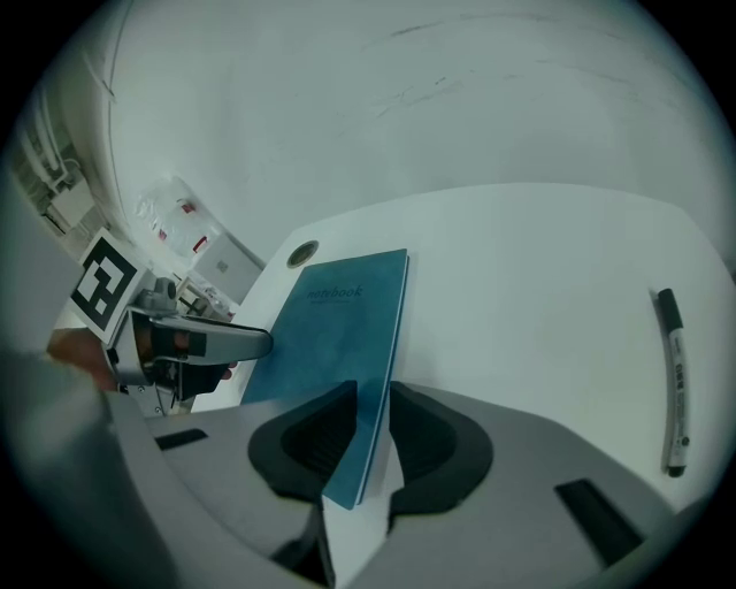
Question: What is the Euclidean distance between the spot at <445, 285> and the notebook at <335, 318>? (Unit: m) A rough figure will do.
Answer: 0.10 meters

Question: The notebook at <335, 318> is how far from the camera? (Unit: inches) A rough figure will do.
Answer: 6 inches

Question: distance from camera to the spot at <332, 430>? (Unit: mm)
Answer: 78 millimeters

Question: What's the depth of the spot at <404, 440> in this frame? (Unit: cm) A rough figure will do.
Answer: 8 centimeters

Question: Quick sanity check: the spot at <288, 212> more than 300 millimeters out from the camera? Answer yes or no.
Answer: yes

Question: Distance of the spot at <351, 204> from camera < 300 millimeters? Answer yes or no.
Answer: no

